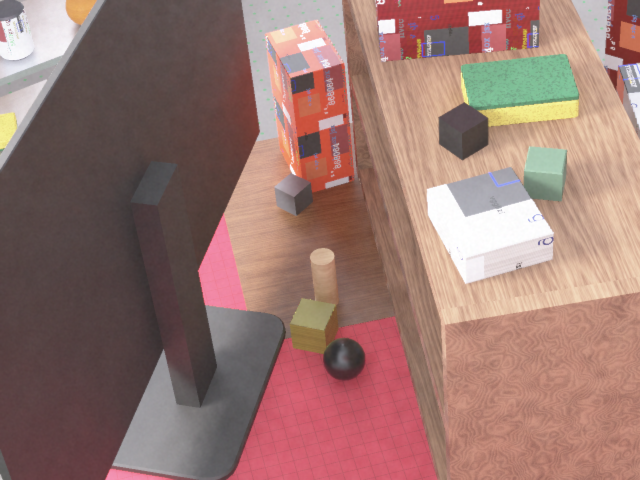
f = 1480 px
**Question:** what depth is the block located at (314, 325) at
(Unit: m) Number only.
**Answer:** 1.49

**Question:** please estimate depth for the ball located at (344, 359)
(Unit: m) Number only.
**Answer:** 1.45

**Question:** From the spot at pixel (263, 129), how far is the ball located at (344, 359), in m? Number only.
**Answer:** 1.87

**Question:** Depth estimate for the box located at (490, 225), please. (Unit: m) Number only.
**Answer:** 1.17

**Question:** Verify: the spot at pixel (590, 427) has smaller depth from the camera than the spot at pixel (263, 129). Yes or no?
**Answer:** yes

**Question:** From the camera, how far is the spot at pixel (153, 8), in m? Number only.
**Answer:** 1.28

